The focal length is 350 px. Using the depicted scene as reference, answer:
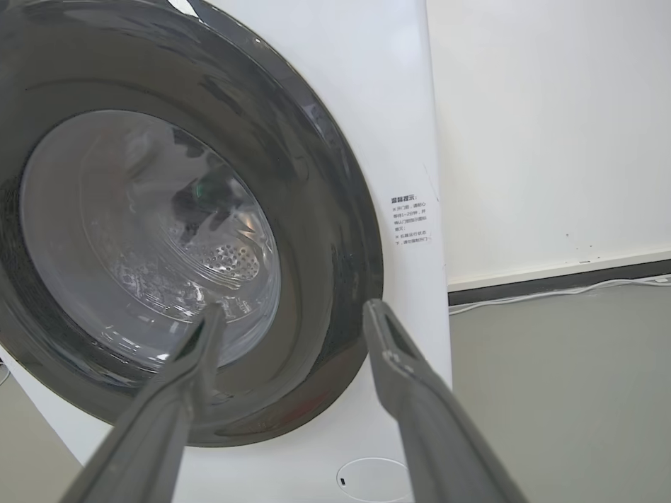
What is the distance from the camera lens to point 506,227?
83.2 centimetres

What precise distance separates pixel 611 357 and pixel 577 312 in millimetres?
140

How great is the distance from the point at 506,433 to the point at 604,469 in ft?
0.418

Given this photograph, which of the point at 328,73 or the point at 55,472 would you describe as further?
the point at 55,472

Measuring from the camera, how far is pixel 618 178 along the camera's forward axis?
30.95 inches

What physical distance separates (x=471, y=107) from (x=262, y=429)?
0.685 m

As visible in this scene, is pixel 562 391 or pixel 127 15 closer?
pixel 127 15

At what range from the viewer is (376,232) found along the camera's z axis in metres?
0.254

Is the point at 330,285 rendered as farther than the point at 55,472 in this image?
No

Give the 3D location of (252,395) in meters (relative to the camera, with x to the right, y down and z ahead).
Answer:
(-0.083, 0.146, 0.337)

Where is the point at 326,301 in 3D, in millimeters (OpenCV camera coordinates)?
(-7, 41, 280)

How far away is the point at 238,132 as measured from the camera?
0.229 metres

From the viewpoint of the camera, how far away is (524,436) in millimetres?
575

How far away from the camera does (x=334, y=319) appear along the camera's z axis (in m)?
0.286

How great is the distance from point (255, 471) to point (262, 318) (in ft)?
0.877

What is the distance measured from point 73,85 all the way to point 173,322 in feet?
0.865

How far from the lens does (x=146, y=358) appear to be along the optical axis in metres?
0.378

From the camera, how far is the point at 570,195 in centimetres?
80.3

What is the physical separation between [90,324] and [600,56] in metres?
0.952

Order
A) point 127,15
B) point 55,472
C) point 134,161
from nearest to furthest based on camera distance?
point 127,15 < point 134,161 < point 55,472

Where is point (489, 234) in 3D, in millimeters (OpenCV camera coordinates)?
(351, -38, 839)

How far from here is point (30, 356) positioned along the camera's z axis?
35.4cm

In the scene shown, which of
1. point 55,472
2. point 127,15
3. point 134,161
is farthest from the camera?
point 55,472
